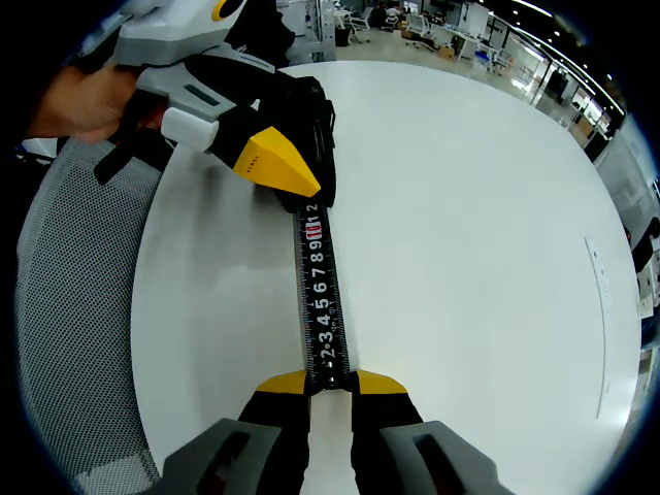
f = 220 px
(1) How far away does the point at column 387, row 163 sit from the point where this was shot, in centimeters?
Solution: Approx. 17.5 centimeters.
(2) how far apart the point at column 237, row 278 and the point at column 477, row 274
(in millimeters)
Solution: Approx. 180 millimeters.
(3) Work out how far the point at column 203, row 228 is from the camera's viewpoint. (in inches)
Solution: Approx. 6.5 inches.
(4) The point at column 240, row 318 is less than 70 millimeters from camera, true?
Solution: Nope.
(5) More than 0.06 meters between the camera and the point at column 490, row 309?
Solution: Yep.
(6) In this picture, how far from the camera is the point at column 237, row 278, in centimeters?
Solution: Approx. 14.8 centimeters.
